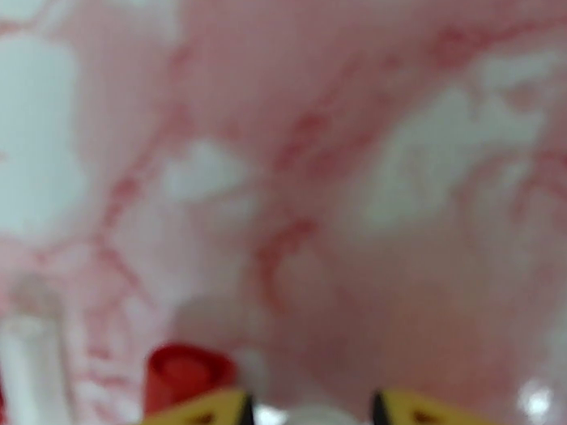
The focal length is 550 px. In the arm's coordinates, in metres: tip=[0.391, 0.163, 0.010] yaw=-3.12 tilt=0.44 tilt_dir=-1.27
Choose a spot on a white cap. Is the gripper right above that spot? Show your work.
White cap: pixel (27, 342)
Where the gripper would land: (327, 420)
Error right in the picture ≈ -0.065 m
Error up in the picture ≈ 0.007 m
Picture right, in the arm's axes = (cos(yaw), sin(yaw)) = (cos(-3.12), sin(-3.12)) = (-1.000, -0.022)
Picture up, in the arm's axes = (-sin(yaw), cos(yaw)) = (0.022, -1.000)
Move = error right × picture right + error up × picture up = -0.065 × (-1.000, -0.022) + 0.007 × (0.022, -1.000) = (0.065, -0.006) m
Goal = tip + move = (0.391, 0.163) + (0.065, -0.006) = (0.456, 0.157) m
Length of the move = √(0.065² + (-0.006)²) = 0.065 m
Lined up (within 0.02 m)? 0.065 ≥ 0.02, so no
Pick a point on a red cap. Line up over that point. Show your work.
Red cap: pixel (182, 373)
Where the gripper would land: (327, 420)
Error right in the picture ≈ -0.026 m
Error up in the picture ≈ 0.009 m
Picture right, in the arm's axes = (cos(yaw), sin(yaw)) = (cos(-3.12), sin(-3.12)) = (-1.000, -0.022)
Picture up, in the arm's axes = (-sin(yaw), cos(yaw)) = (0.022, -1.000)
Move = error right × picture right + error up × picture up = -0.026 × (-1.000, -0.022) + 0.009 × (0.022, -1.000) = (0.026, -0.008) m
Goal = tip + move = (0.391, 0.163) + (0.026, -0.008) = (0.417, 0.155) m
Length of the move = √(0.026² + (-0.008)²) = 0.027 m
Lined up before the move (within 0.02 m)? 0.027 ≥ 0.02, so no
